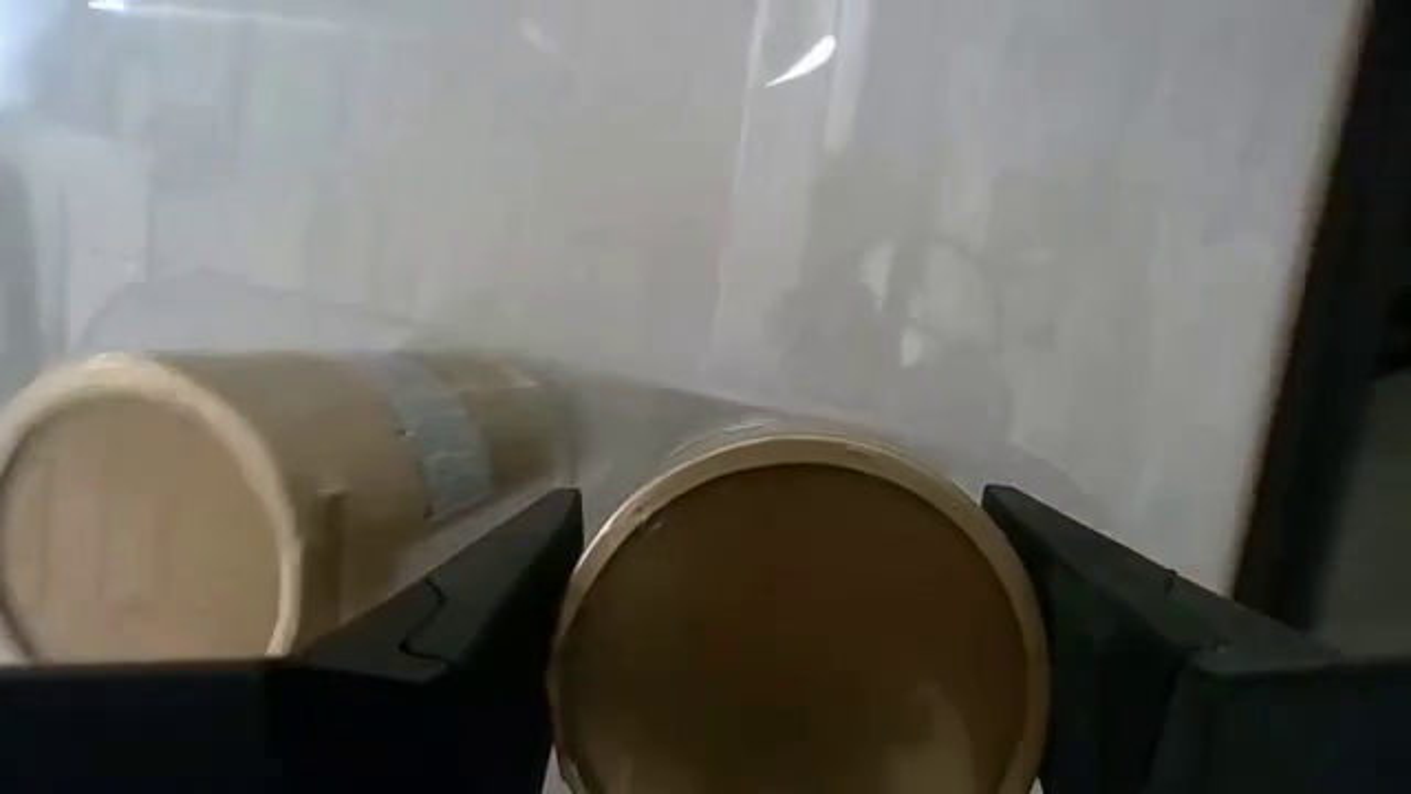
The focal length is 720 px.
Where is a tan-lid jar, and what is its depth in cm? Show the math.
Pixel: (794, 607)
Opposite edges: (563, 613), (1039, 613)
Size in the image = 1039 - 563 = 476 px
Real size ~ 5.5 cm
Distance = focal length * real size / size in the image = 720 * 5.5 / 476 = 8.3 cm
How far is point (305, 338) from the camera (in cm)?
22.6
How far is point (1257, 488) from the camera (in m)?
0.196
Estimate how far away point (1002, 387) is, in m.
0.202
